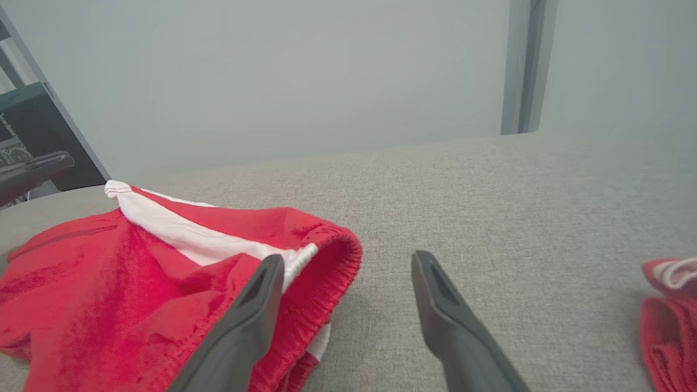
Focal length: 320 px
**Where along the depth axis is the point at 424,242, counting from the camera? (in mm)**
205 mm.

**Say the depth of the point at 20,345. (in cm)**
The point at 20,345 sits about 15.9 cm away.

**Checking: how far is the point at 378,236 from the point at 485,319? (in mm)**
Roughly 86 mm in a straight line.

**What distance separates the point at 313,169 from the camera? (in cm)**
Maybe 34.0 cm.

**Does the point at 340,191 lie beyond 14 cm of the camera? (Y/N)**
Y

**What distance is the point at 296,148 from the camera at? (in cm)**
It's roughly 67.0 cm from the lens.

